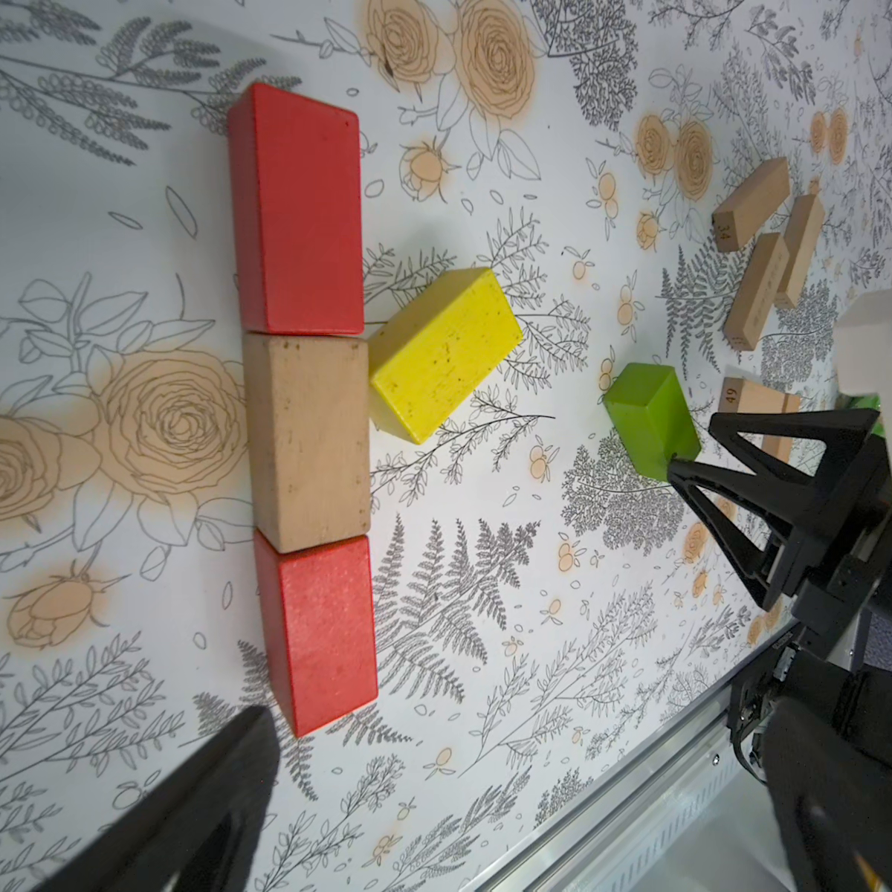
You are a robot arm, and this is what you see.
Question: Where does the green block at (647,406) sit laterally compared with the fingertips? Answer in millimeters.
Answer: 69 millimeters right

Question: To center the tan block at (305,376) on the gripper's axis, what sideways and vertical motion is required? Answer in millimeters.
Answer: 60 millimeters left and 39 millimeters up

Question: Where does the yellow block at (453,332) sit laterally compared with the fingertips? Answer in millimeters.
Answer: 20 millimeters left

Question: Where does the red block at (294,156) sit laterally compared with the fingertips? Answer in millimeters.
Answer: 58 millimeters left

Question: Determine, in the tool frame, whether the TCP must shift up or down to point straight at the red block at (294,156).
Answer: up

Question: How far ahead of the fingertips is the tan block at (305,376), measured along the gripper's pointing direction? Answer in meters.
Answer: about 0.074 meters

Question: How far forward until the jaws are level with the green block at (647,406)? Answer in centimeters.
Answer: about 17.5 centimeters

